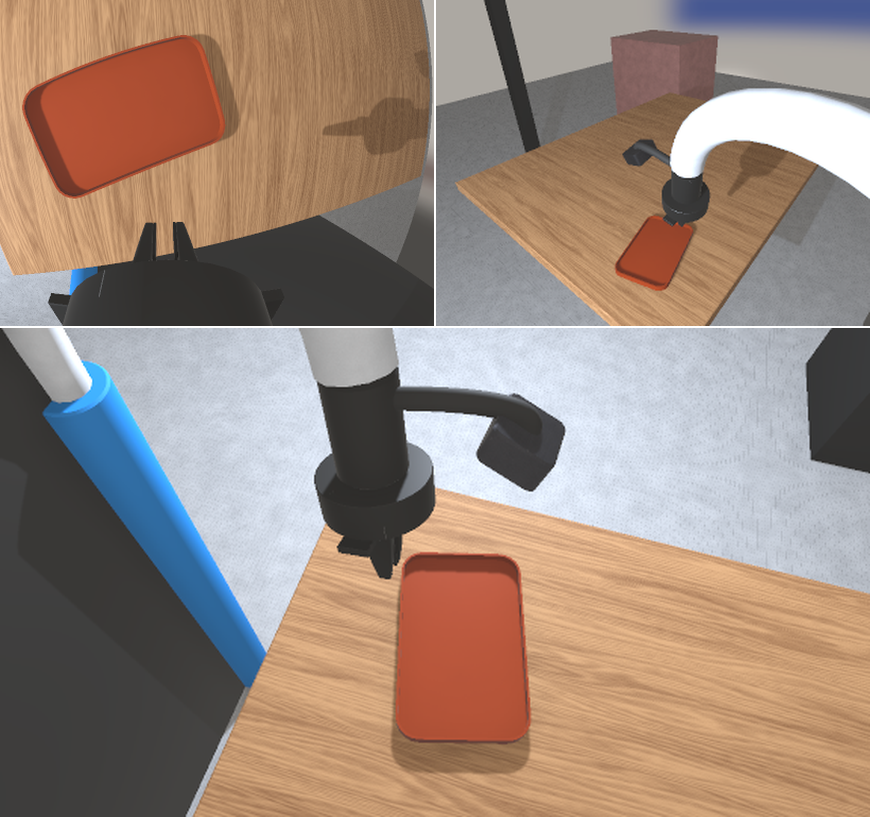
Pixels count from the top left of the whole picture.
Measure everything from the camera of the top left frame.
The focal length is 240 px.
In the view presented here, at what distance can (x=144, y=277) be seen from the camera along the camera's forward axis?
5.7 centimetres

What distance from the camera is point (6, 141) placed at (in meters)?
0.167

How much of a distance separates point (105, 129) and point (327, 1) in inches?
14.76

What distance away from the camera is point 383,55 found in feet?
1.290

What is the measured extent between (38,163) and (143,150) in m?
0.108

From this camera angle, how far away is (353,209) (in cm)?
207.7

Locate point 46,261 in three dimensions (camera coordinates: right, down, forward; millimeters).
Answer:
(-190, 111, 206)

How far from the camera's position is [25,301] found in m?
0.947

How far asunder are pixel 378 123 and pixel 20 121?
0.569m

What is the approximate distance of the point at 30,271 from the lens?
0.651ft

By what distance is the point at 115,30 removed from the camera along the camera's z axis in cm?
19.5

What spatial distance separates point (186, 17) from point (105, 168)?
177mm

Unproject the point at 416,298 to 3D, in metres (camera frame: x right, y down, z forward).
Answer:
(0.697, 0.400, 0.527)

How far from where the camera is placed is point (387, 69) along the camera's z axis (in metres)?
0.408

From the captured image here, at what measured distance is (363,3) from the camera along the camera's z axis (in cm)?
34.3

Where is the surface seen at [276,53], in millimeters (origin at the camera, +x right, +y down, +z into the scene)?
(78, -136, 277)
